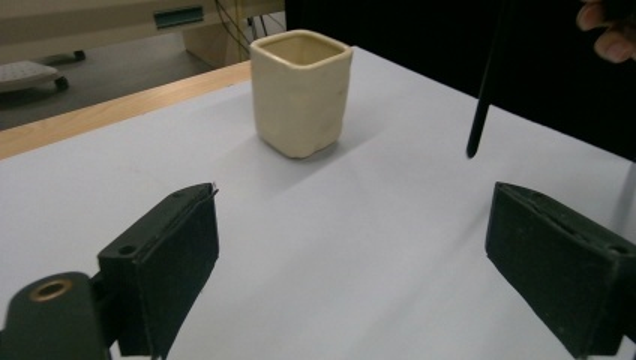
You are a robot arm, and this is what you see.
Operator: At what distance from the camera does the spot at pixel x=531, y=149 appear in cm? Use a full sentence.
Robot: The spot at pixel x=531, y=149 is at a depth of 40.7 cm.
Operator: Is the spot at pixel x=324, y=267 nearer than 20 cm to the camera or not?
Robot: No.
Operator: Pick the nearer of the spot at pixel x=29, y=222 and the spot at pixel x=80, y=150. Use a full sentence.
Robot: Checking the spot at pixel x=29, y=222 against the spot at pixel x=80, y=150, the one with less depth is the spot at pixel x=29, y=222.
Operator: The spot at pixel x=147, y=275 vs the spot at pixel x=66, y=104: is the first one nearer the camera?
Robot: Yes.
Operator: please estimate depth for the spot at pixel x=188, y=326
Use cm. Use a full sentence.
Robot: The camera is separated from the spot at pixel x=188, y=326 by 21.9 cm.
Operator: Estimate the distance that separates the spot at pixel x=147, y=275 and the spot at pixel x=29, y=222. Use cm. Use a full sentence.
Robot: distance from the spot at pixel x=147, y=275 to the spot at pixel x=29, y=222 is roughly 29.6 cm
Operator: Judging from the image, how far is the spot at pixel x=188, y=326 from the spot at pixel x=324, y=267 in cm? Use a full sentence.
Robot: The spot at pixel x=188, y=326 and the spot at pixel x=324, y=267 are 10.6 cm apart.
